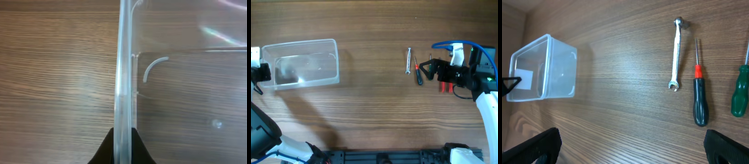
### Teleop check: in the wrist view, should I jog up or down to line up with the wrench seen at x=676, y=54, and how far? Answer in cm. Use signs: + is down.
-0.7

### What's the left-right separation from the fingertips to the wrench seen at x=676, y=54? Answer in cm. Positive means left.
-7.7

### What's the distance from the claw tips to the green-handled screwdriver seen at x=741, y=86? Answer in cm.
18.8

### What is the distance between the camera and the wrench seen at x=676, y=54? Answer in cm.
26.2

